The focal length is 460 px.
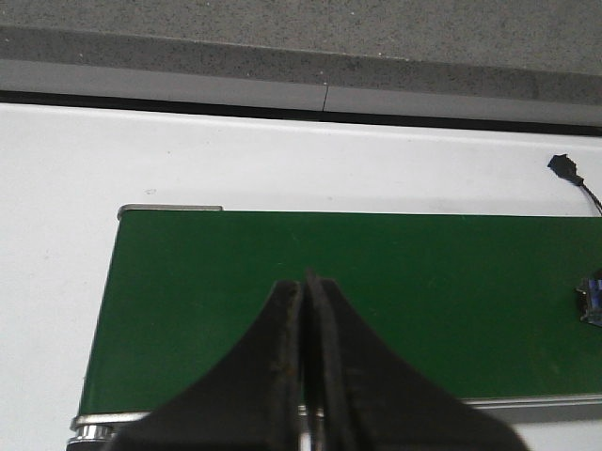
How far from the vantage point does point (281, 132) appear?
1.747 ft

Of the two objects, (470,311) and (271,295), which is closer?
(271,295)

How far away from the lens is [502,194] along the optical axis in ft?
1.675

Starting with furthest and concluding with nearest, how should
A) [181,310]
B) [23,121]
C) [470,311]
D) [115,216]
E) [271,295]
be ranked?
[23,121]
[115,216]
[470,311]
[181,310]
[271,295]

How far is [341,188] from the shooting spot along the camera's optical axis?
490 mm

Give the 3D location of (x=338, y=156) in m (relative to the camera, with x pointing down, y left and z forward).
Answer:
(-0.054, -0.041, 0.519)

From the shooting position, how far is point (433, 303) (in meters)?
0.341

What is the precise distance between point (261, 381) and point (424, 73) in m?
0.479

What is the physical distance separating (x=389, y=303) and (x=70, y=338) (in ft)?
0.808

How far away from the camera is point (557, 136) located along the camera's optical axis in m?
0.583

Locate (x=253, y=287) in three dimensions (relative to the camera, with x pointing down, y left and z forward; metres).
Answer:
(0.060, 0.035, 0.331)

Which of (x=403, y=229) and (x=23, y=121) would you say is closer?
(x=403, y=229)

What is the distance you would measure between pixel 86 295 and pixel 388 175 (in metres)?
0.320

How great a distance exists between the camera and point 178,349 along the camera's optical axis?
0.978ft

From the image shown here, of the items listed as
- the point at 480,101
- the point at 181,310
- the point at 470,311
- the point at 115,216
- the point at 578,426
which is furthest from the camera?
the point at 480,101

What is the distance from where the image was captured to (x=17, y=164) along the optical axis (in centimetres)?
45.7

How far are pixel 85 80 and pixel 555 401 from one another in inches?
20.34

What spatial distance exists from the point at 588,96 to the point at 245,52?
38.9 centimetres

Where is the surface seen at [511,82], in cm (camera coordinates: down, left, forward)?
(-13.4, -22.9, 50.8)

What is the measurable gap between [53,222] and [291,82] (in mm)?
273

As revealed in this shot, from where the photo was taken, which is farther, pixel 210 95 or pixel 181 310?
pixel 210 95

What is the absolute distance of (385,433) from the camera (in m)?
0.053

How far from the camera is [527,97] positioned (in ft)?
1.726
